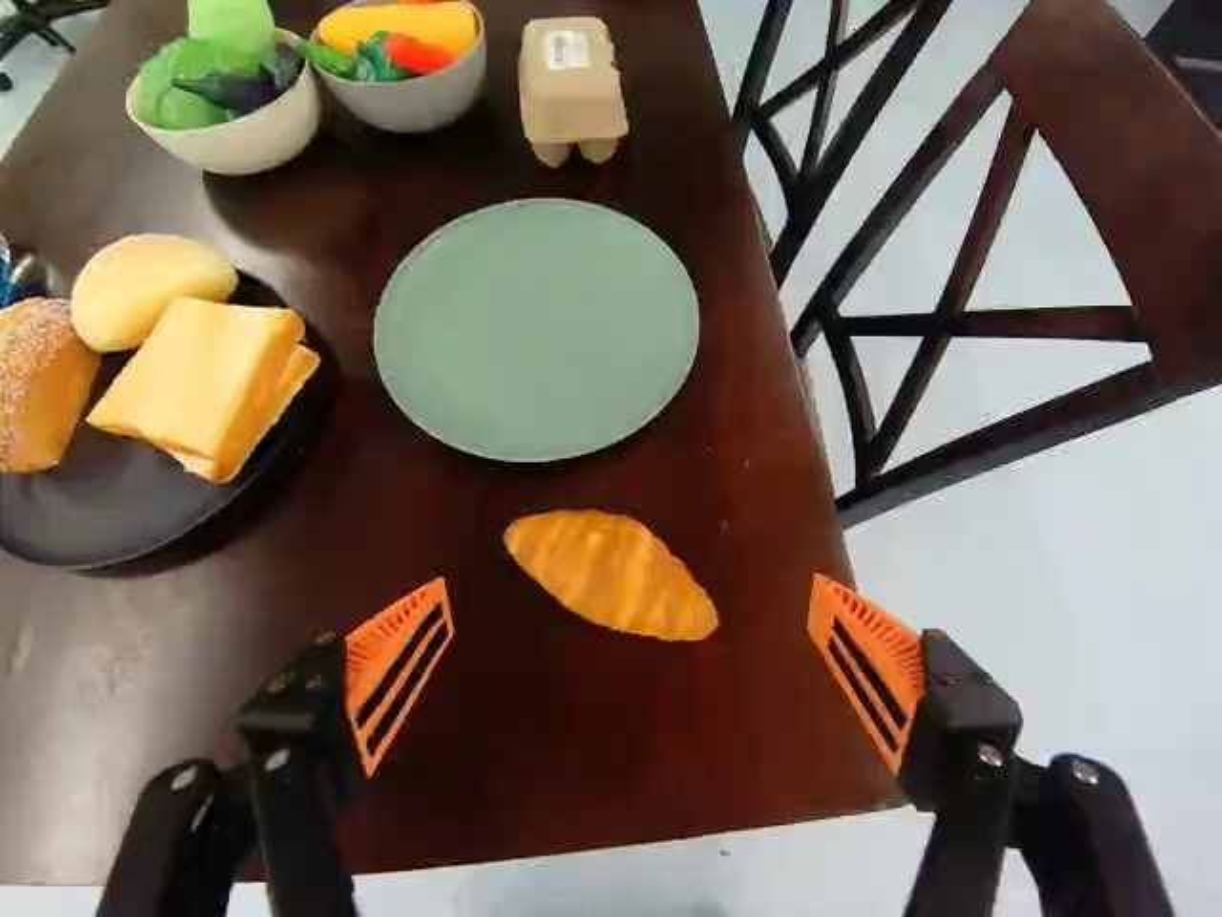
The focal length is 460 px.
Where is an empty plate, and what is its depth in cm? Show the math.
Position in the image: (537, 331)
Edges: (373, 331), (697, 331)
Size in the image = 697 − 373 = 324 px
Actual size ≈ 25.1 cm
Depth = focal length × actual size ÷ size in the image = 460 × 25.1 ÷ 324 = 35.6 cm
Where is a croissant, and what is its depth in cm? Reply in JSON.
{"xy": [613, 574], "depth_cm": 26.3}
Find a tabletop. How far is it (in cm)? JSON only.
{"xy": [575, 755], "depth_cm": 26.7}
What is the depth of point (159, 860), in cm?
8.2
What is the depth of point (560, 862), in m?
0.831
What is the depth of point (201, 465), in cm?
29.9
